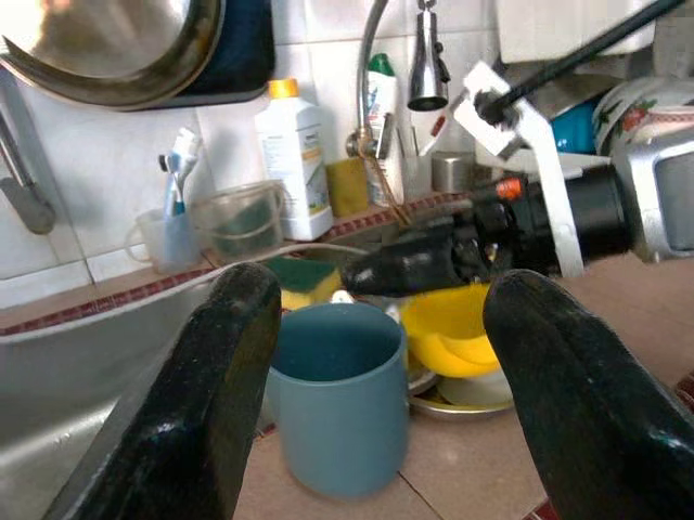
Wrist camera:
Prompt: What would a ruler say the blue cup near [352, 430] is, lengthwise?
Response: ~11.2 cm

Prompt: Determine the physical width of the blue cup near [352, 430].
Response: ~7.6 cm

